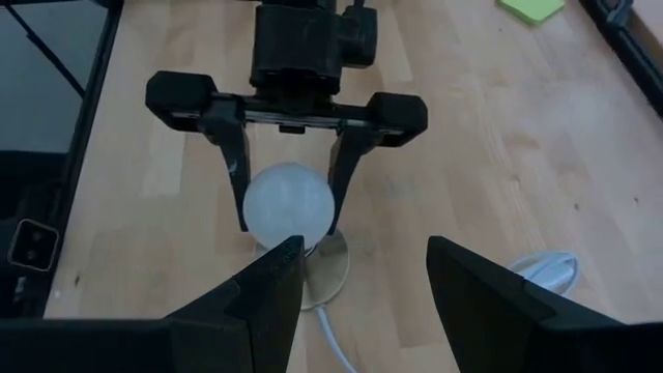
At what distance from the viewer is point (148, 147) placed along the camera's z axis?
408mm

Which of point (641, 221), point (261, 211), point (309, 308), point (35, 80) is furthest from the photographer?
point (35, 80)

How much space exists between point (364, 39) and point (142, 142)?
0.338m

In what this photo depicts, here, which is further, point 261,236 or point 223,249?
point 223,249

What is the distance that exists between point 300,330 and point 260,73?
0.233 meters

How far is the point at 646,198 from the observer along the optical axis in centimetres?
37.7

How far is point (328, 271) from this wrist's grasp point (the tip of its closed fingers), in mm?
239

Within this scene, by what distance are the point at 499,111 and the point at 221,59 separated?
386 millimetres

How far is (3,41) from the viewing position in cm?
48.9

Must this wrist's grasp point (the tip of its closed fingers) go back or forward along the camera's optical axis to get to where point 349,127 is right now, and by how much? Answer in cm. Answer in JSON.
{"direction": "forward", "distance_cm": 12.0}

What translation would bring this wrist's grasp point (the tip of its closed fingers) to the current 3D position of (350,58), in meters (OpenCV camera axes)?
(-0.001, -0.092, 0.081)

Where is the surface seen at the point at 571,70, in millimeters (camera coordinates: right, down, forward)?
(333, -165, 467)

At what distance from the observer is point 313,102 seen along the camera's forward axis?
23.7 cm

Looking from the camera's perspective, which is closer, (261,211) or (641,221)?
(261,211)

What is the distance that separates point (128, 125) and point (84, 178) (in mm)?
82

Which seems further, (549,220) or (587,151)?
(587,151)

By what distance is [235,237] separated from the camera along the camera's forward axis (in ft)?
1.166

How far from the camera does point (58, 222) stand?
13.87 inches

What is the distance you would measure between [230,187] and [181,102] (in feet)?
0.603

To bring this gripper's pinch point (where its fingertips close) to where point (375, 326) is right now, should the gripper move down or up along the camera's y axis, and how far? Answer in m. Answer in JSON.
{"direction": "down", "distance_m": 0.112}

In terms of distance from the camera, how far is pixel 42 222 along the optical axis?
33.5 cm

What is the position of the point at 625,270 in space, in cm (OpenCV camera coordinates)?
(29.7, 8.4, 34.0)

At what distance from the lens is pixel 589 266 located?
0.341 metres

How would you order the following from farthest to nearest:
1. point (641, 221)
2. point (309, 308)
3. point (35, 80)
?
point (35, 80)
point (641, 221)
point (309, 308)

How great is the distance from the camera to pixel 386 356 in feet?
0.999

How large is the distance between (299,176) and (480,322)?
0.158 metres

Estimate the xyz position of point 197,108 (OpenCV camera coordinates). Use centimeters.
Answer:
(-8.6, -5.0, 21.1)
